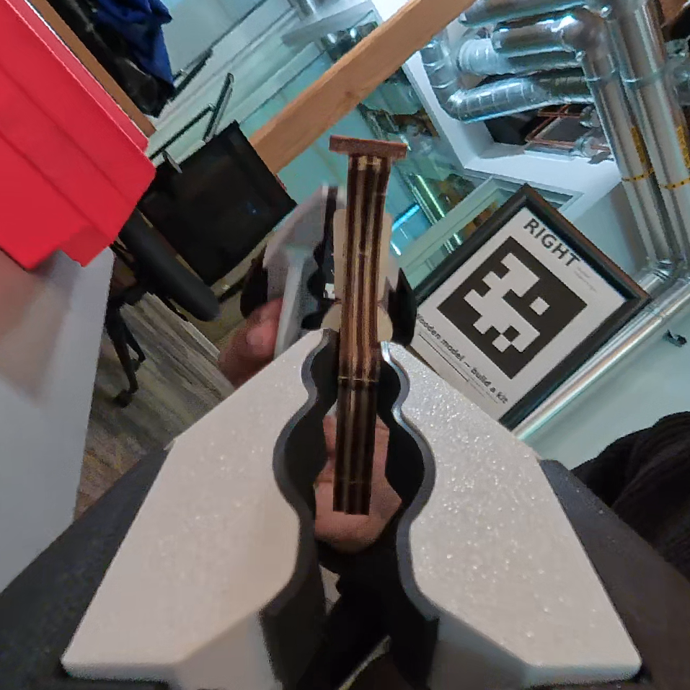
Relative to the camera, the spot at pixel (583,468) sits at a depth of 44.9 cm.
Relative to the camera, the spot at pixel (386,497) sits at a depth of 30.7 cm.
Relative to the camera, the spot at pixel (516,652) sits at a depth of 6.2 cm.
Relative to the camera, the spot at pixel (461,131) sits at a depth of 453.4 cm.
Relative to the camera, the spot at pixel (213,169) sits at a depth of 252.5 cm.
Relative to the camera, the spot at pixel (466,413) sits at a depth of 10.3 cm.
